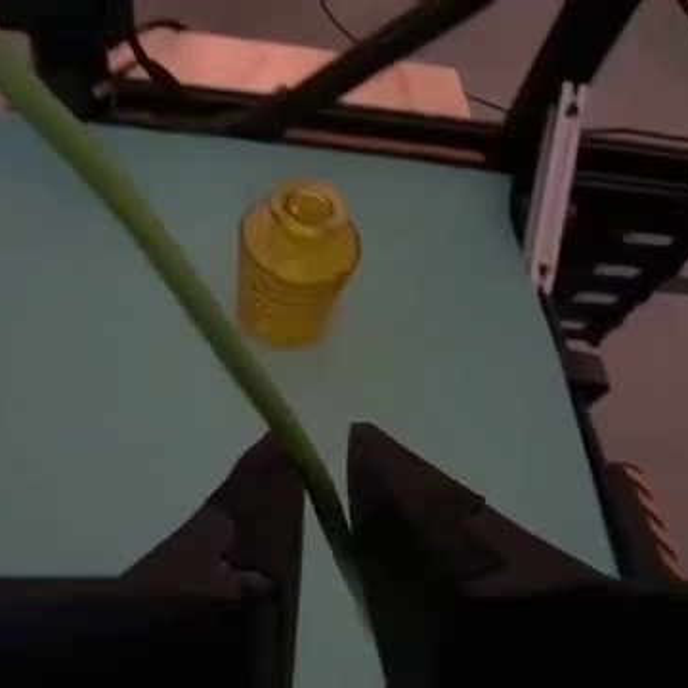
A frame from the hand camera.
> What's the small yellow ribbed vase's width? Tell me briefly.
Somewhere near 6.8 cm.
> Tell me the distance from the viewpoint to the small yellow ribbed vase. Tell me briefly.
Roughly 34.9 cm.
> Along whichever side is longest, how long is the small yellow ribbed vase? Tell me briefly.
Roughly 10.3 cm at its longest.
